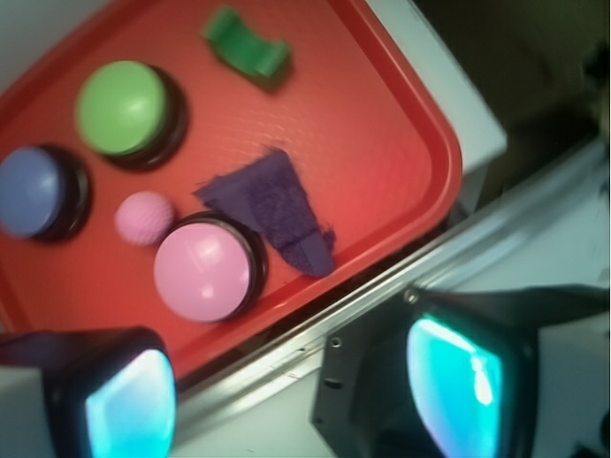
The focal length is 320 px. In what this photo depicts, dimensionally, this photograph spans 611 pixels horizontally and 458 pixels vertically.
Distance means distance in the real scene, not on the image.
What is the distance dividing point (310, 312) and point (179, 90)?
0.690 ft

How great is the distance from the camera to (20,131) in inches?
10.86

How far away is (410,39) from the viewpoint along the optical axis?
23.9 centimetres

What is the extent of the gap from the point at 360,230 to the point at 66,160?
254 millimetres

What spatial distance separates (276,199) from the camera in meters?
0.234

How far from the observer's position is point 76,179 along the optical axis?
0.848 feet

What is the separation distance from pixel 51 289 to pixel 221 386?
0.600ft

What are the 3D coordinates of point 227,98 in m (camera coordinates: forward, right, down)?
(0.252, -0.051, -0.109)

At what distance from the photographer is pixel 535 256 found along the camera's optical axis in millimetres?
221

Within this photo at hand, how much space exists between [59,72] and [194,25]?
0.134 m

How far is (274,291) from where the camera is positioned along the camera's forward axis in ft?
0.805

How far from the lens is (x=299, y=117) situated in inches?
9.72

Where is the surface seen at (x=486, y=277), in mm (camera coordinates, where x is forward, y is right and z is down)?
(223, 143, 32)

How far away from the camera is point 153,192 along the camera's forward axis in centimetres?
25.9

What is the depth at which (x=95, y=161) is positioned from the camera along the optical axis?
267mm

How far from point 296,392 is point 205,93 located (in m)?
0.252

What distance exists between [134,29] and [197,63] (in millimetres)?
72

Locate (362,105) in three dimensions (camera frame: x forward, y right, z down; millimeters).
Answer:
(243, 56, -100)
